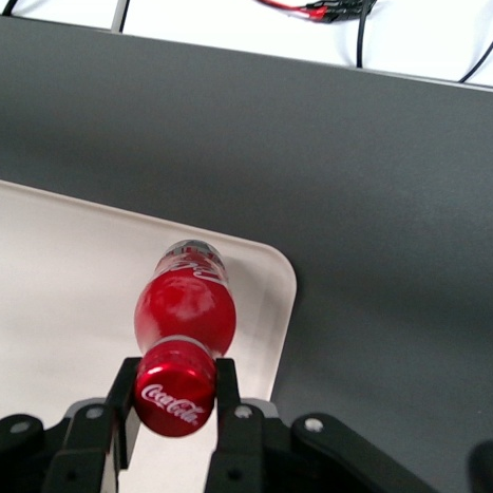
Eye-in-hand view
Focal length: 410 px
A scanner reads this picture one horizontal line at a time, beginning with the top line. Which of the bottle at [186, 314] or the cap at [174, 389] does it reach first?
the bottle

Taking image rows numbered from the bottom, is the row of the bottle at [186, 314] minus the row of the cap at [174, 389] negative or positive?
positive

